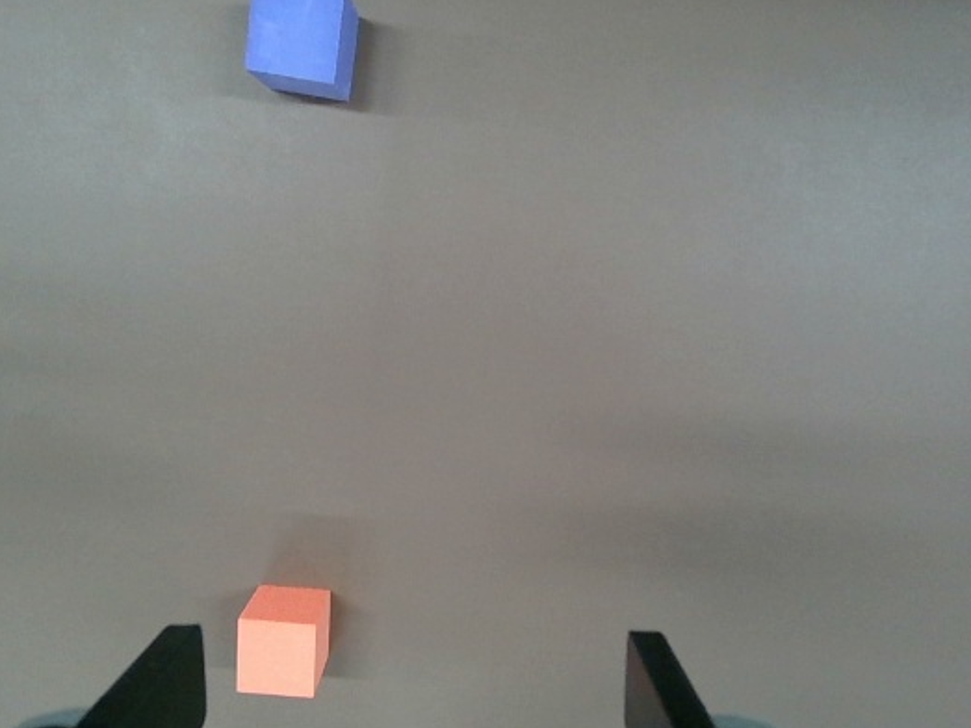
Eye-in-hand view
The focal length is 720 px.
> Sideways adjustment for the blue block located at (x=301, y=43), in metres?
It comes to 0.095 m left.
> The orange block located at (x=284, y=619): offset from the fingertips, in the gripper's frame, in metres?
It's 0.128 m left, 0.168 m down and 0.374 m forward in the gripper's frame.
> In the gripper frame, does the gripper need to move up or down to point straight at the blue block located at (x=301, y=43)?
In the gripper's own frame, the vertical direction toward the blue block located at (x=301, y=43) is up.
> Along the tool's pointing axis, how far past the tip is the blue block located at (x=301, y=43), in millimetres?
333 mm in the pointing direction.
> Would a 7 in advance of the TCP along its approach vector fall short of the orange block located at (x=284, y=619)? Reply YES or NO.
YES.
